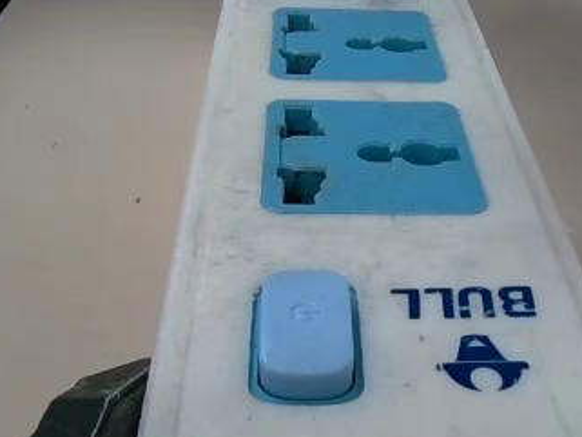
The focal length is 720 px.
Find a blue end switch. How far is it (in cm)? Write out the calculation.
Position in the image: (303, 329)
Endpoints: (256, 335), (354, 335)
Apparent size = 354 - 256 = 98 px
Actual size ≈ 1.1 cm
Distance = focal length · actual size / apparent size = 720 · 1.1 / 98 = 8.1 cm
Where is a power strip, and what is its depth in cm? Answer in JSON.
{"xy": [392, 405], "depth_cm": 7.6}
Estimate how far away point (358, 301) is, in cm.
8.7
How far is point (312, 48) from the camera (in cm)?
13.7
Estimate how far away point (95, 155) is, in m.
0.17
